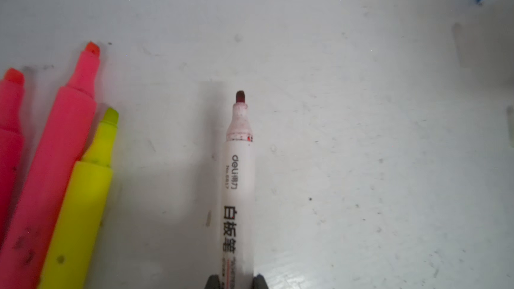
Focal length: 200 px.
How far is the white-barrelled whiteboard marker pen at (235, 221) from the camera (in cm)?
8.4
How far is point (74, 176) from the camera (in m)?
0.084
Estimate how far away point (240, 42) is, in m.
0.128
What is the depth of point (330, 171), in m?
0.138
